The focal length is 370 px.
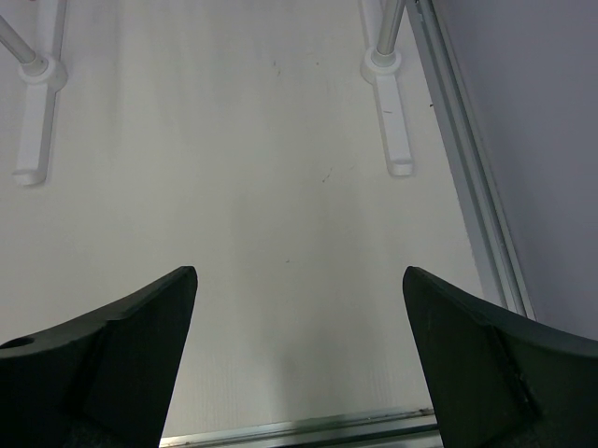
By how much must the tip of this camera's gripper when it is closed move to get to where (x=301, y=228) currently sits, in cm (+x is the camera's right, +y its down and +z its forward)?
(0.0, -1.9, 33.6)

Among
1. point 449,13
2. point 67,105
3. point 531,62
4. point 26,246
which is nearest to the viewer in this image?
point 531,62

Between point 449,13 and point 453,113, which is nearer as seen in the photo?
point 453,113

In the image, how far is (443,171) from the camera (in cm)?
51.0

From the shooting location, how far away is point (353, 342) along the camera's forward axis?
17.47 inches

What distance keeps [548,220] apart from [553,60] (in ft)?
0.60

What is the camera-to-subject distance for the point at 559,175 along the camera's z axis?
41.6cm

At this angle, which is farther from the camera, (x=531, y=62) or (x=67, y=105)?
(x=67, y=105)

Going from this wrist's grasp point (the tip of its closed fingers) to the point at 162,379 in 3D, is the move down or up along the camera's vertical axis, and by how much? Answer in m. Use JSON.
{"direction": "down", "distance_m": 0.028}

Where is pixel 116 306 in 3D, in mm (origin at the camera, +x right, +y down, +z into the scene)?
(-52, 22, 101)

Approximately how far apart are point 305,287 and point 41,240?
13.95 inches

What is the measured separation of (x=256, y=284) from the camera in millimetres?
463

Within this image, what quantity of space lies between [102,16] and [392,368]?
69.1 cm

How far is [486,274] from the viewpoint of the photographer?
1.582 ft

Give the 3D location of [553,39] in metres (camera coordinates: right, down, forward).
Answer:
(0.278, -0.209, 0.401)

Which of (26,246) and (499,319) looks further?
(26,246)

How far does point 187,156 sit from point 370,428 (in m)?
0.42

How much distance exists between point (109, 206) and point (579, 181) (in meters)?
0.57

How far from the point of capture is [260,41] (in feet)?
1.88

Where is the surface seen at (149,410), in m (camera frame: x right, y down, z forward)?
(-0.044, 0.052, 0.104)

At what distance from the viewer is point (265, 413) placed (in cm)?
42.0

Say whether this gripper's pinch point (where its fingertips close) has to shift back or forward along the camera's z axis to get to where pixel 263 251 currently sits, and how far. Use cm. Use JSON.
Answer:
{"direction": "forward", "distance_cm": 32.6}

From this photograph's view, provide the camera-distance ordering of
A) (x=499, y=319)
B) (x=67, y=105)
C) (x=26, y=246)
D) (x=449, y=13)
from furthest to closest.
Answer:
(x=449, y=13) → (x=67, y=105) → (x=26, y=246) → (x=499, y=319)

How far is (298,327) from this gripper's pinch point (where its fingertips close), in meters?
0.32

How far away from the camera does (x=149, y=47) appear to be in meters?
0.57

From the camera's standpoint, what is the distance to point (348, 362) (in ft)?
1.43

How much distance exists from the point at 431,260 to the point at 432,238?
0.03 m
